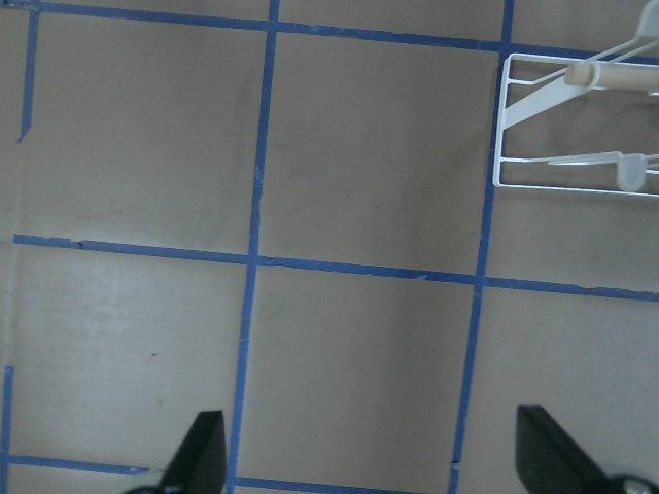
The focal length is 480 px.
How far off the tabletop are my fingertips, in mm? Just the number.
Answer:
339
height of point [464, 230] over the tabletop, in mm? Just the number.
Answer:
0
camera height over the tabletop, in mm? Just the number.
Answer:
495
